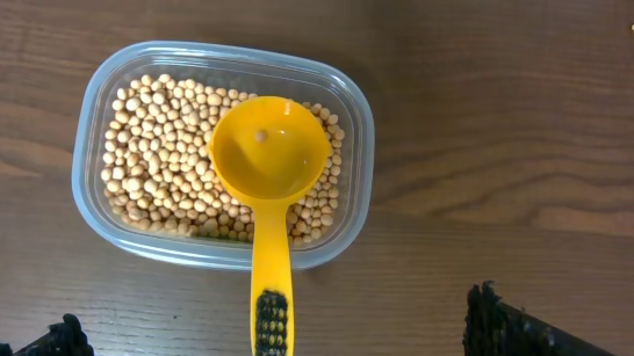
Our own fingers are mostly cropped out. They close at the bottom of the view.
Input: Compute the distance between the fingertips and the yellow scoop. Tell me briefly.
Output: My estimate: 6.1 inches.
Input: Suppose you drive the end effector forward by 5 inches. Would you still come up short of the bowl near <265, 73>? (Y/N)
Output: Y
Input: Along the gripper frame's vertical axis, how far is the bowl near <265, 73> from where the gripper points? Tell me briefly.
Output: It's 2.0 inches up in the gripper's frame.
